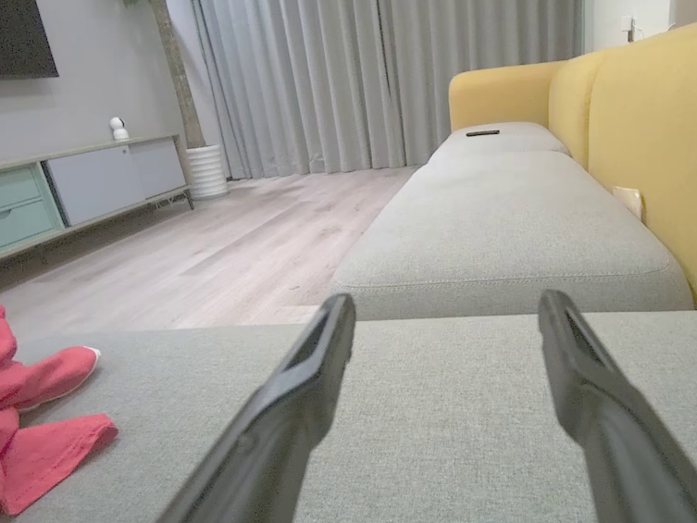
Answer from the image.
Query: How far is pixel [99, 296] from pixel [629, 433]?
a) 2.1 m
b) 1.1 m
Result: a)
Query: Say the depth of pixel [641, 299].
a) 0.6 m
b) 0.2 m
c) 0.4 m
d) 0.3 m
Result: a)
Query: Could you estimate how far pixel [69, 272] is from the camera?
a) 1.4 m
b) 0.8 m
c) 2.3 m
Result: c)
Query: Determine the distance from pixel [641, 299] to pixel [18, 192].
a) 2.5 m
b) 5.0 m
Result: a)
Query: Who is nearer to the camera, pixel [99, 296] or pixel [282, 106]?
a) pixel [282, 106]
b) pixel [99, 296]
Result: b)
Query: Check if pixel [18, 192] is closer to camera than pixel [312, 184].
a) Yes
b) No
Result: a)
